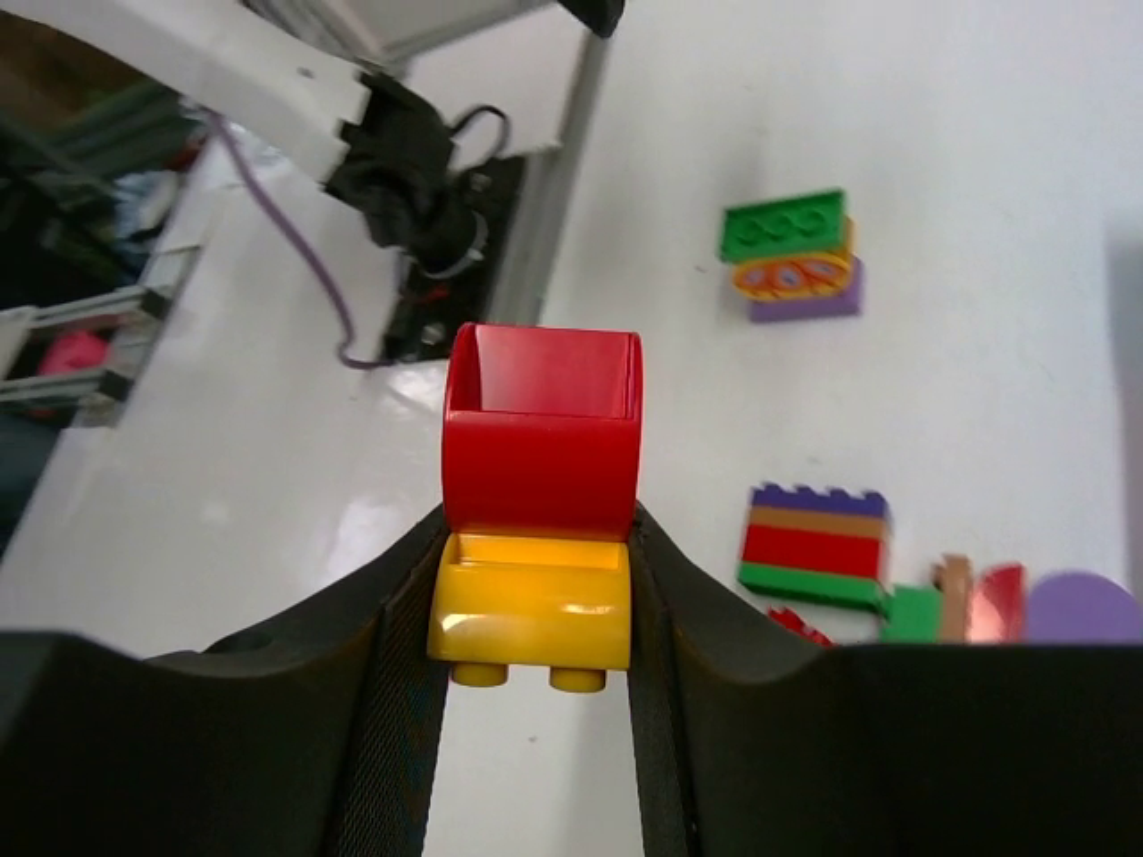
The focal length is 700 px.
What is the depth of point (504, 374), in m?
0.125
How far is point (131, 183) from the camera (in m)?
2.813
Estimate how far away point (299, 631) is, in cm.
8.1
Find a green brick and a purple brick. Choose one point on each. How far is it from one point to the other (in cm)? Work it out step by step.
Green brick: pixel (799, 224), depth ≈ 35.9 cm
Purple brick: pixel (772, 495), depth ≈ 34.6 cm
Gap across the image ≈ 14.0 cm
Depth gap = 35.9 − 34.6 = 1.3 cm
Straight-line distance = √(gap across the image² + depth gap²) = √(14.0² + 1.3²) = 14.1 cm
